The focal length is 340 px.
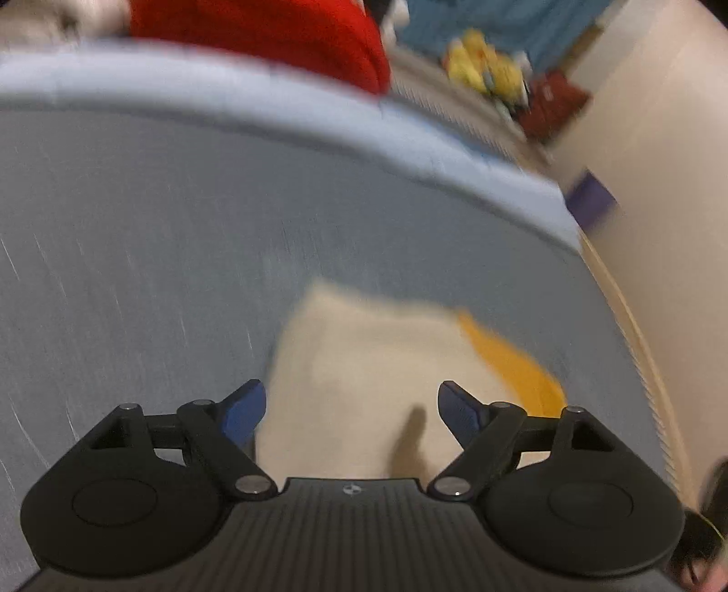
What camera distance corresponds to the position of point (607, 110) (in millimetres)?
1008

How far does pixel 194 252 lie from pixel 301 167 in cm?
21.8

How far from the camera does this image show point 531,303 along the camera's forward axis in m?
0.504

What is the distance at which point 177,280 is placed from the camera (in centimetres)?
24.0

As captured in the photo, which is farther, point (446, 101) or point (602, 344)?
point (446, 101)

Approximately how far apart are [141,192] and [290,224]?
0.534ft

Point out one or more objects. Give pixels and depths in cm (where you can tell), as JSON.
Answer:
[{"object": "pale wall", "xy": [659, 136]}, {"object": "red cloth", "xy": [282, 32], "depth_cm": 45.9}, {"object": "folded beige garment", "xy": [364, 364]}, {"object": "yellow toy", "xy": [487, 63], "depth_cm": 104.1}, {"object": "grey mat", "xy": [159, 227], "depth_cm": 25.9}, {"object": "mustard-yellow panel", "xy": [514, 364]}]

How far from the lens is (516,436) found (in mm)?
80

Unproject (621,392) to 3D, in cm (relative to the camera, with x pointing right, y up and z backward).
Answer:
(55.1, -18.8, -52.2)

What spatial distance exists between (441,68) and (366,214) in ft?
3.475

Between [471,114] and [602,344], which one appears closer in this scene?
[602,344]

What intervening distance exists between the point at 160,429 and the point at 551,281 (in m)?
0.716

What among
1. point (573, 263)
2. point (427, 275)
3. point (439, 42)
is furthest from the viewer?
point (439, 42)

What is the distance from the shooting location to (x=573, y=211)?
1.167m

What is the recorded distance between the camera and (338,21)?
1.503 feet

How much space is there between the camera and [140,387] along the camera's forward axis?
180mm

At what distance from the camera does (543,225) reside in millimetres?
785

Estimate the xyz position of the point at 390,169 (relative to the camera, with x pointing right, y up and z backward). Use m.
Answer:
(0.055, 0.228, -0.544)
